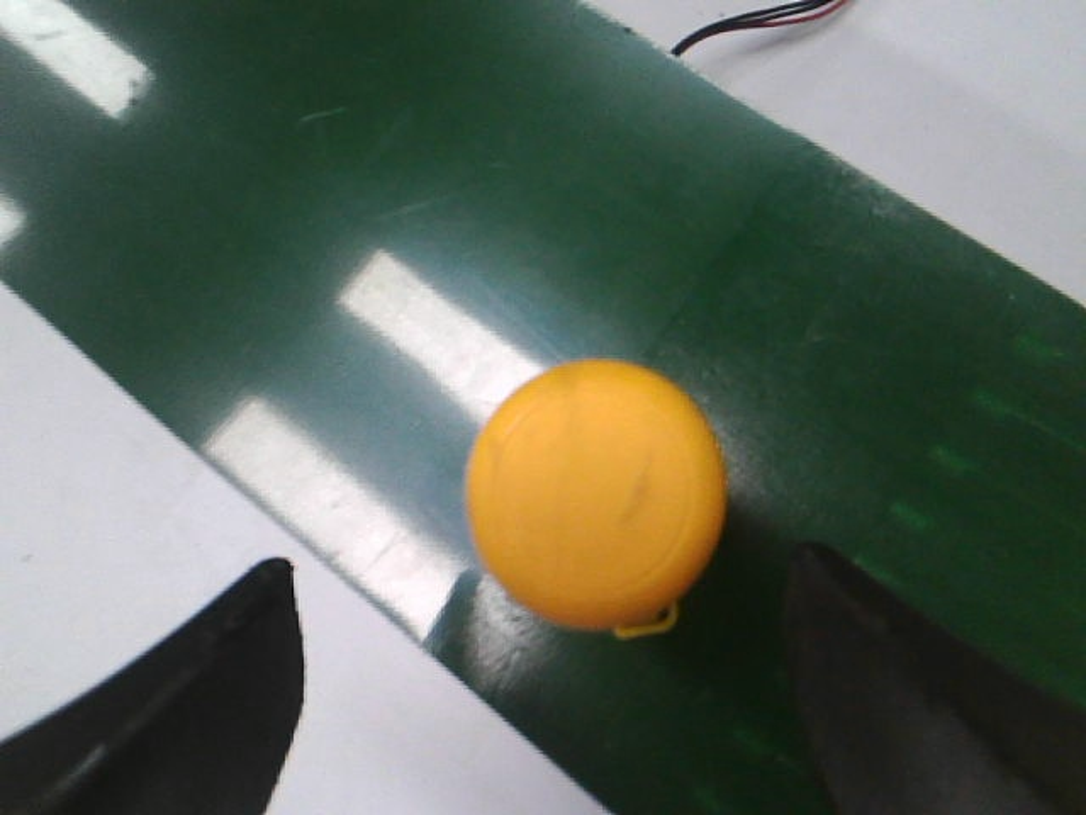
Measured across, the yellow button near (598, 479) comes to 39 millimeters.
